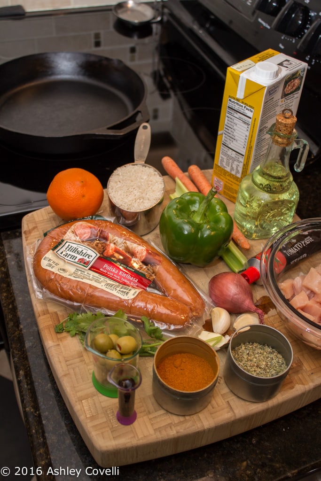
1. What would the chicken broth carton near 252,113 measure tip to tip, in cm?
Estimated 19.8 centimetres.
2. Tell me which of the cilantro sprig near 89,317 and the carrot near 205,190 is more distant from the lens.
The carrot sits farther back.
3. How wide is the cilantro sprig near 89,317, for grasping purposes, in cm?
I'd say 5.7 centimetres.
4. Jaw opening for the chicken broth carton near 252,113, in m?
Just about 0.096 metres.
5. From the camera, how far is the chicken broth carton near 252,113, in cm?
Roughly 93.1 centimetres.
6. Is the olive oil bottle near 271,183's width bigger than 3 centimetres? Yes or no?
Yes
